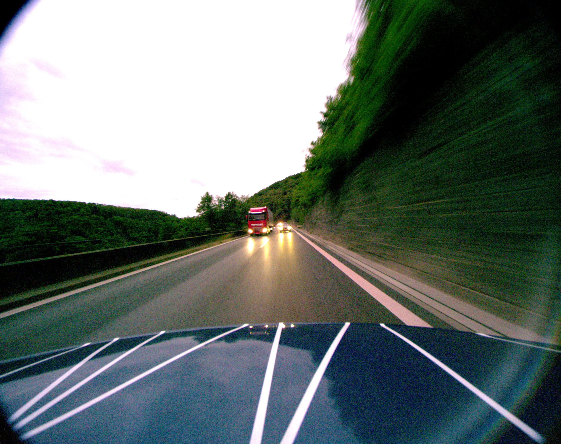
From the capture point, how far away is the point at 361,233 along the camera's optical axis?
27.2 feet

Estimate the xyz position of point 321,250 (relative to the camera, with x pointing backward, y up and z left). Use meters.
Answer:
(-10.62, -1.43, -2.14)

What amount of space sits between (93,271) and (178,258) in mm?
3824

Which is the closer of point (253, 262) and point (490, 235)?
point (490, 235)

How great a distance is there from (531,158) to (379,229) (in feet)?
13.7

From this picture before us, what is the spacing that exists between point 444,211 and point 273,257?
689 cm

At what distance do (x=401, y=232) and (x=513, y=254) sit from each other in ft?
9.12

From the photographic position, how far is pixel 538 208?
8.56 ft

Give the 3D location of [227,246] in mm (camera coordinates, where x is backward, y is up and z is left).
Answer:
(-15486, -1735, 4272)

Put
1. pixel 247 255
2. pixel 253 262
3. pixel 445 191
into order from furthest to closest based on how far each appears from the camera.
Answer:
pixel 247 255 > pixel 253 262 > pixel 445 191

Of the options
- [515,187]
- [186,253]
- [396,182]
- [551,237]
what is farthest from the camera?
[186,253]

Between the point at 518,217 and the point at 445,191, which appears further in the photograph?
the point at 445,191

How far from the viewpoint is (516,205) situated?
2.88m

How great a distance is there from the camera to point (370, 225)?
25.2 ft

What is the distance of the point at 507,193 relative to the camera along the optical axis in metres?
3.00

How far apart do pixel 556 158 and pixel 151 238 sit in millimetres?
12219

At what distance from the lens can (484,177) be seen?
11.3 feet

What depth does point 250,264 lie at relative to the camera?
27.0 ft

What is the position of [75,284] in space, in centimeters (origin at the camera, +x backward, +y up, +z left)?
(-577, -177, 604)

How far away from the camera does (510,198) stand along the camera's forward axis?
117 inches

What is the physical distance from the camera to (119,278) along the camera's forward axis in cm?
658

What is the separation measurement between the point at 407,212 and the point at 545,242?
3074 millimetres

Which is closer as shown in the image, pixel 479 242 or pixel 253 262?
pixel 479 242
